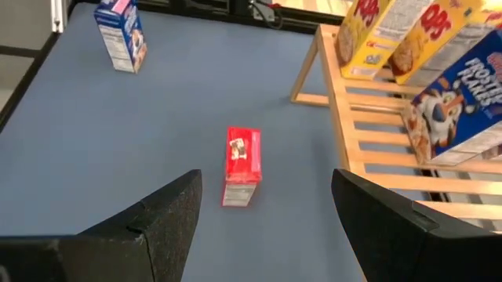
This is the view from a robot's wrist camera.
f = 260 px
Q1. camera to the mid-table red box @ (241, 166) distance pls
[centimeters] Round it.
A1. 29 cm, roughly.

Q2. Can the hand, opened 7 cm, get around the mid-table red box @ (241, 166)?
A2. yes

